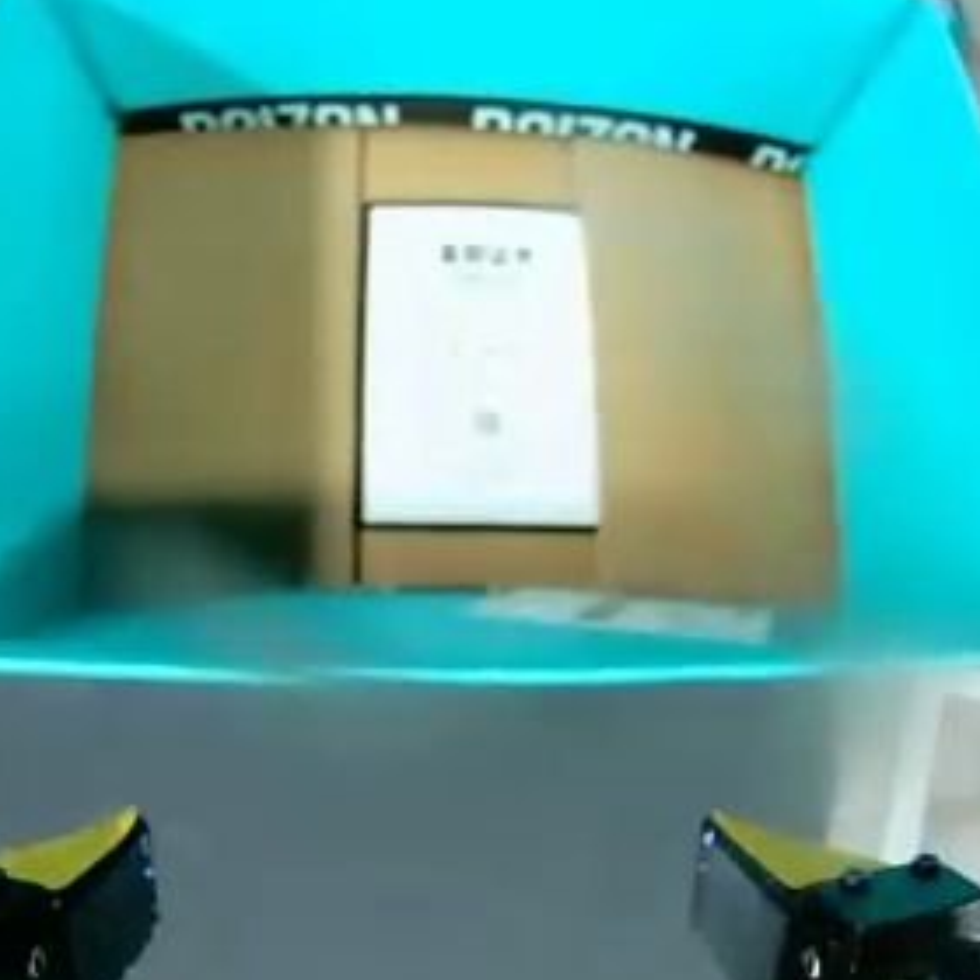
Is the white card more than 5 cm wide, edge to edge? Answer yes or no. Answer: yes
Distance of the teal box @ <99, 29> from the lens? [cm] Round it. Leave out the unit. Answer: 25
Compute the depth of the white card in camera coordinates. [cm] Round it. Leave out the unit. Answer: 35
